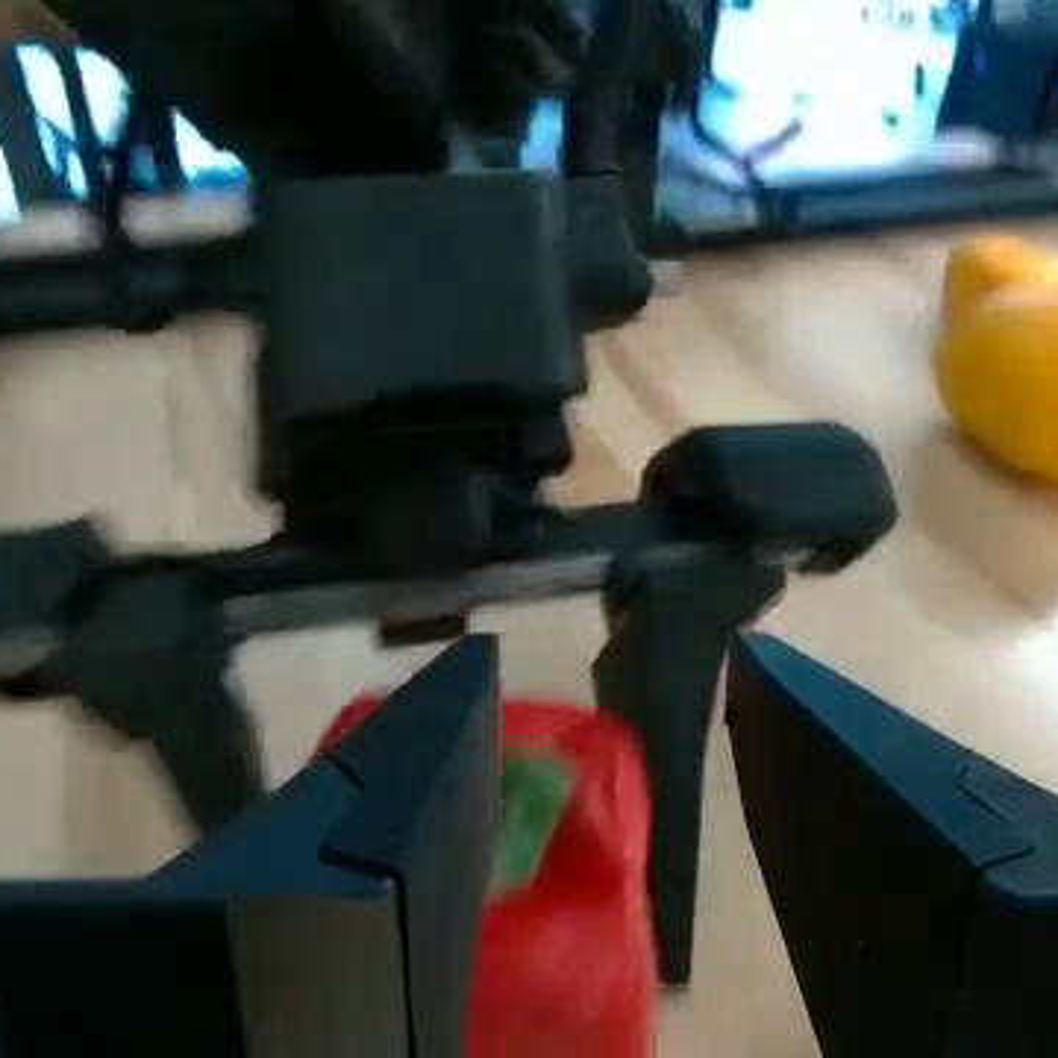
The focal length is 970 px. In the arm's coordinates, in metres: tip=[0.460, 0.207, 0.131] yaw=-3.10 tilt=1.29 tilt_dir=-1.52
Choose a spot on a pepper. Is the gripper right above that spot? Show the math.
Pepper: pixel (559, 862)
Spot straight below the gripper: (627, 934)
Error right in the image ≈ -0.010 m
Error up in the image ≈ 0.009 m
Image right, in the arm's axes = (cos(yaw), sin(yaw)) = (cos(-3.10), sin(-3.10)) = (-0.999, -0.042)
Image up, in the arm's axes = (-sin(yaw), cos(yaw)) = (0.042, -0.999)
Move = error right × image right + error up × image up = -0.010 × (-0.999, -0.042) + 0.009 × (0.042, -0.999) = (0.010, -0.009) m
New position = tip + move = (0.460, 0.207) + (0.010, -0.009) = (0.470, 0.198) m
Distance to move = √(0.010² + (-0.009)²) = 0.013 m
Lined up (within 0.02 m)? 0.013 < 0.02, so yes
